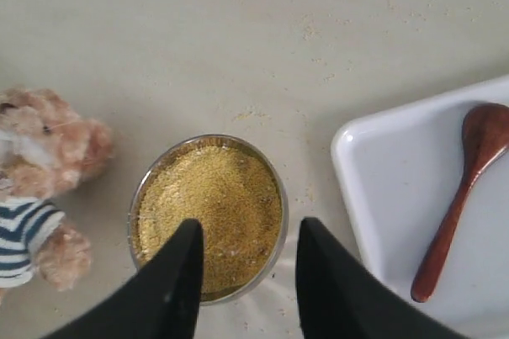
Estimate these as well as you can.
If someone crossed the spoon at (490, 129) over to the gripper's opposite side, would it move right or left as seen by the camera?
left
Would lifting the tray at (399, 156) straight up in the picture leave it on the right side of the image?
yes
